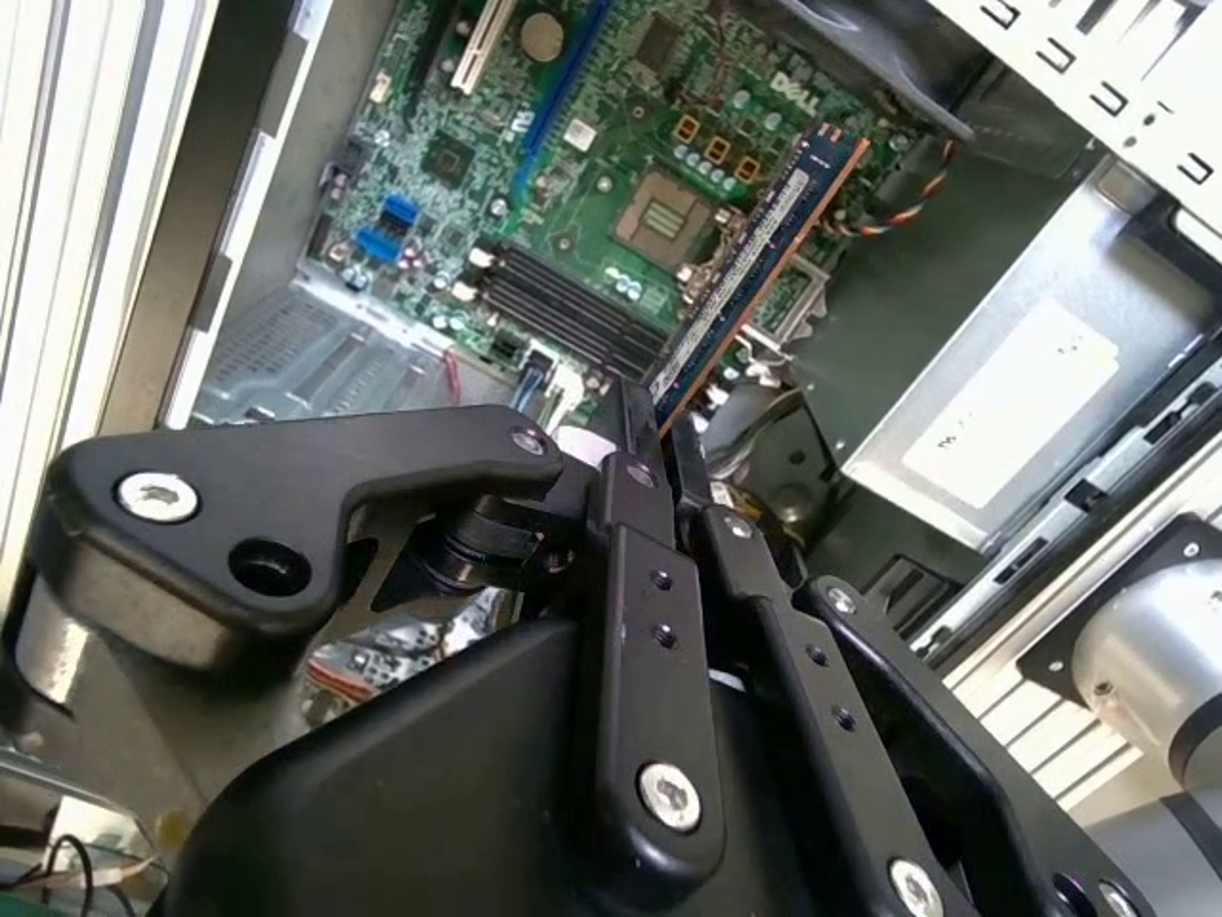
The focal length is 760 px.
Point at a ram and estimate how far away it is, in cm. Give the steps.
Position in the image: (755, 251)
Edge pixels: (654, 397), (844, 130)
Size in pixels = √((844 - 654)² + (397 - 130)²) = 328 px
True size ≈ 5.9 cm
Depth = focal length × true size / size in pixels = 760 × 5.9 / 328 = 13.7 cm
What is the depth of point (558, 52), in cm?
36.1
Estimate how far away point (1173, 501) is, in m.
0.488
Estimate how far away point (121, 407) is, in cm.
28.4
